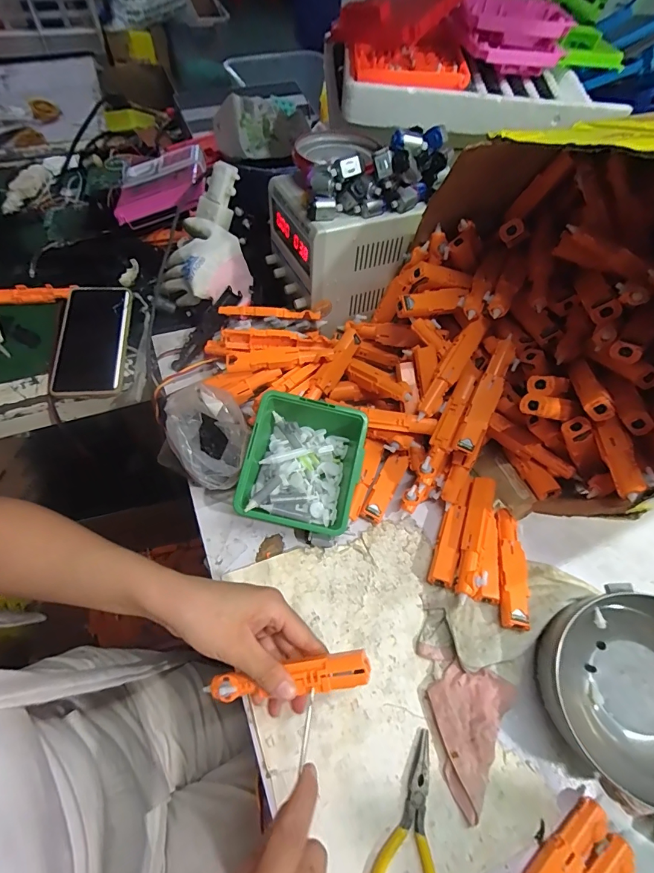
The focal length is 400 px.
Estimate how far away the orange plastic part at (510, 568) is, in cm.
39.9
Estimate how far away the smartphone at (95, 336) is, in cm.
51.5
